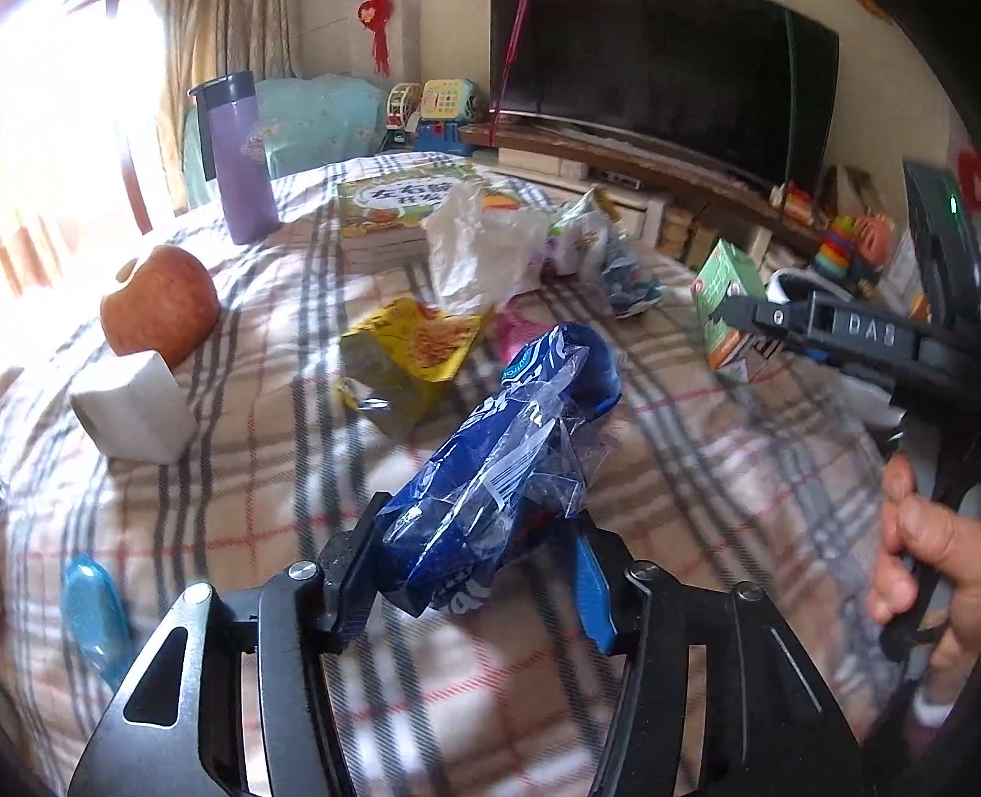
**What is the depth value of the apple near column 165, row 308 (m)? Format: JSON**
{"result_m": 0.176}

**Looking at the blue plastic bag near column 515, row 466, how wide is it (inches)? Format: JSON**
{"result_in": 1.4}

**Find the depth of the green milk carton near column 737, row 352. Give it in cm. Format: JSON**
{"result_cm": 16.8}

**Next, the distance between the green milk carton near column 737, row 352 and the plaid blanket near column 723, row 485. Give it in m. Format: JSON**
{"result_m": 0.074}

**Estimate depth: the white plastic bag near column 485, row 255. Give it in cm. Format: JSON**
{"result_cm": 18.2}

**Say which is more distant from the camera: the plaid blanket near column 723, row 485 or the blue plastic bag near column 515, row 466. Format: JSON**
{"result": "plaid blanket"}

